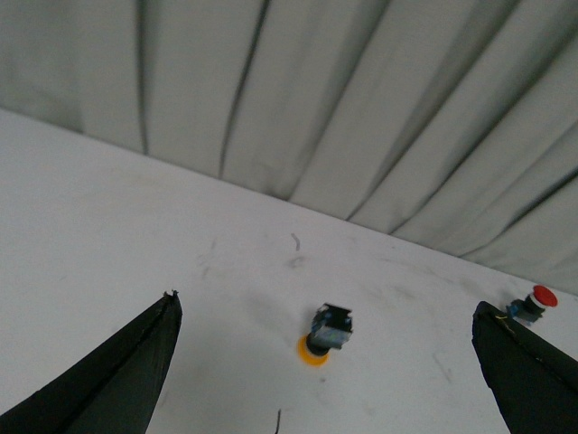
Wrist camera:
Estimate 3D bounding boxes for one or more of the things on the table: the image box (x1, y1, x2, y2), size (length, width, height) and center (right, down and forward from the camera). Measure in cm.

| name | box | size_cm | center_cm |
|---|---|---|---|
| black and orange object | [297, 303, 352, 367] | [3.7, 2.6, 7.8] | [3.5, 13.3, 39.2] |

